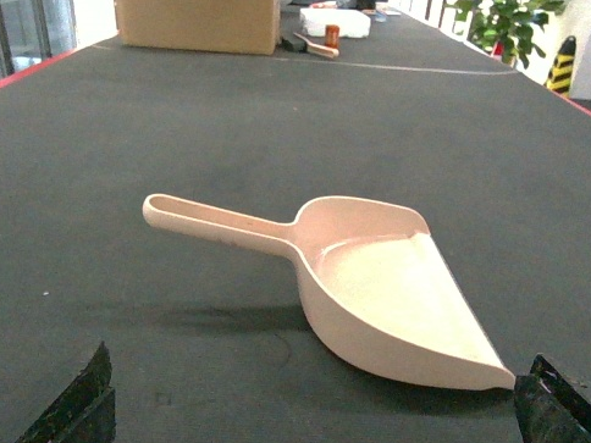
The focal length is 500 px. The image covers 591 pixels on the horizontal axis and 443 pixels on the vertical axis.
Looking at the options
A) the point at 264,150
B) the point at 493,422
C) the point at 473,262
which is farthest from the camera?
the point at 264,150

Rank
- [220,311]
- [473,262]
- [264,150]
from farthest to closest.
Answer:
[264,150] → [473,262] → [220,311]

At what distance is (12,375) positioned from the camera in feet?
1.104

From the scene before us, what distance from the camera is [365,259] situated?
49.0cm

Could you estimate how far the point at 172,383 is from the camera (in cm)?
33.9

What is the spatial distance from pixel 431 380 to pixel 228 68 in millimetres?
1094

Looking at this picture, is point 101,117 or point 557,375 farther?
point 101,117

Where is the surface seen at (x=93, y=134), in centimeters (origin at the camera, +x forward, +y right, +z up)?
(77.9, -32.4, 13.9)

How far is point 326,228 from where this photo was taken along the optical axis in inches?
19.12

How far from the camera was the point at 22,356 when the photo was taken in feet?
1.156

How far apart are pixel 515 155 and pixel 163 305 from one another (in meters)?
0.649

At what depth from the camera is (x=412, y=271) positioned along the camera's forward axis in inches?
18.85

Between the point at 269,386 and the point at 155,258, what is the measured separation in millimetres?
195

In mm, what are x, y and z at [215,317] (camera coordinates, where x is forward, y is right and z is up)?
(404, -67, -80)

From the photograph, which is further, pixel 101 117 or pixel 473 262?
pixel 101 117

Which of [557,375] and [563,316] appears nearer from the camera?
[557,375]

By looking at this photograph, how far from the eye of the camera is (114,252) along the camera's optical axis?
1.579ft

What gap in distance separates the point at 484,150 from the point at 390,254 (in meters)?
0.419

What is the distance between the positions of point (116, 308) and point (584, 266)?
0.468 meters

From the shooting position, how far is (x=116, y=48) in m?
1.441

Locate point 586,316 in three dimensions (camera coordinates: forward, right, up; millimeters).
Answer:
(440, 261, -86)

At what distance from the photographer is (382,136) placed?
860 millimetres

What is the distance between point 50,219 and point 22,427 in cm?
51.6
